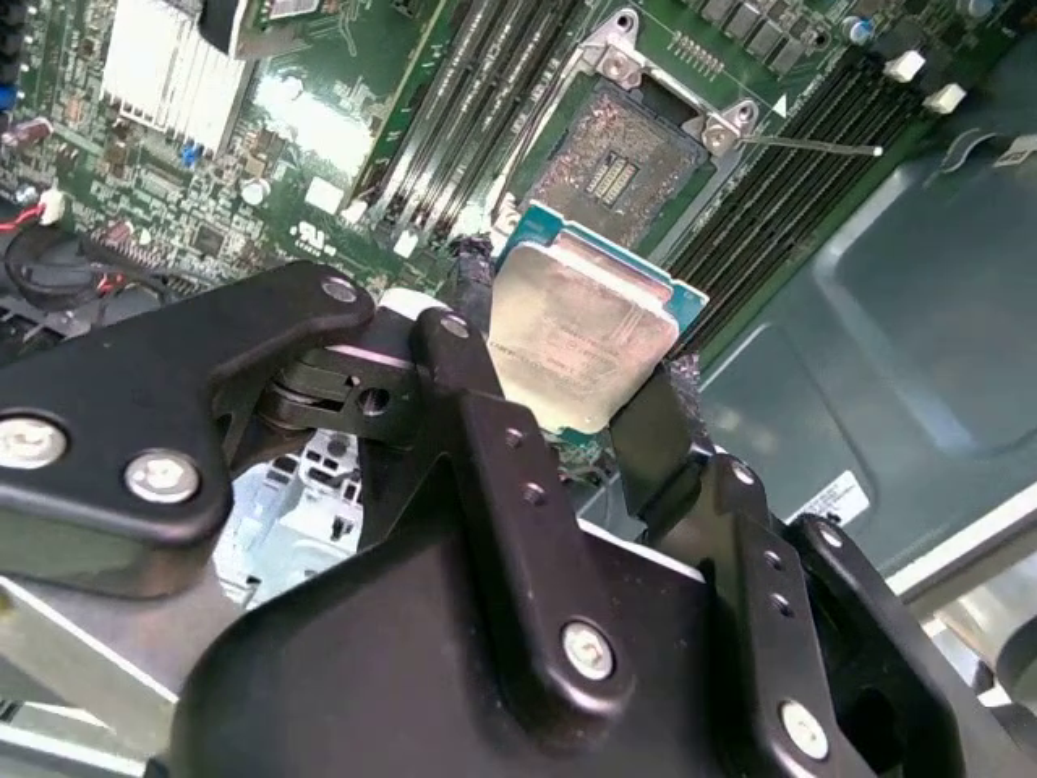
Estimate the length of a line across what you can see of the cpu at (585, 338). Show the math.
Actual size ≈ 4.2 cm
Edges: (493, 284), (649, 376)
Apparent size = sqrt((649 - 493)^2 + (376 - 284)^2) = 181 px
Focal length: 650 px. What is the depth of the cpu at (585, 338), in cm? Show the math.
Distance = focal length * actual size / apparent size = 650 * 4.2 / 181 = 15.1 cm
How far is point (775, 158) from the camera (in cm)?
24.5
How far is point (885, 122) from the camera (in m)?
0.24
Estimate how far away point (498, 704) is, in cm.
6.0
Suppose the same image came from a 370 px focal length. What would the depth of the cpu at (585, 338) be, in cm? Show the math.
Distance = focal length * actual size / apparent size = 370 * 4.2 / 181 = 8.6 cm
